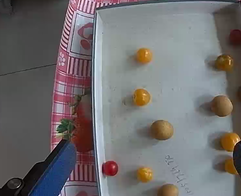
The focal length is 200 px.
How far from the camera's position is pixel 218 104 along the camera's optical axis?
0.711ft

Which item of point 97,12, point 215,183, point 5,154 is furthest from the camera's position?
point 5,154

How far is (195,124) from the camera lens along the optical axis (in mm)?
241

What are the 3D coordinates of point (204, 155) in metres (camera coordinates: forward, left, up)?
(0.233, -0.105, -0.076)

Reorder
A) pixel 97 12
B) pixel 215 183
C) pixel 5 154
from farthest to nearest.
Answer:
1. pixel 5 154
2. pixel 97 12
3. pixel 215 183

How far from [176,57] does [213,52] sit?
0.172 ft

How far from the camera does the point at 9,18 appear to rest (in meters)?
1.087

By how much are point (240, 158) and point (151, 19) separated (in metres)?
0.236

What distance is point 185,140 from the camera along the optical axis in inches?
9.50

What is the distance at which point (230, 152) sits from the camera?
0.226m

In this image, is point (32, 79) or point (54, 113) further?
point (32, 79)

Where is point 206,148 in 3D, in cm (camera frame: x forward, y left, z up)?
(23.4, -10.7, -6.7)

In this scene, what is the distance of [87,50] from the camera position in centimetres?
28.5

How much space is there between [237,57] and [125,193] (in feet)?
0.800

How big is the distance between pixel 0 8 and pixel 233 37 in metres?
1.331

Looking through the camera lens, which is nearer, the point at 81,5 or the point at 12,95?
the point at 81,5

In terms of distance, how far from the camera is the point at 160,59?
0.263 metres

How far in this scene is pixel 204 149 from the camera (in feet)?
0.768

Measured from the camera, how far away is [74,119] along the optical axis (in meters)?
0.270

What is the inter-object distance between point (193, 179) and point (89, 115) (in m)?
0.162

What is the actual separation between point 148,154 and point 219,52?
0.167 metres

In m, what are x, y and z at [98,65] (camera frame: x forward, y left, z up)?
(0.268, 0.031, 0.044)

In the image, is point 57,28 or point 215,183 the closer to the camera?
point 215,183
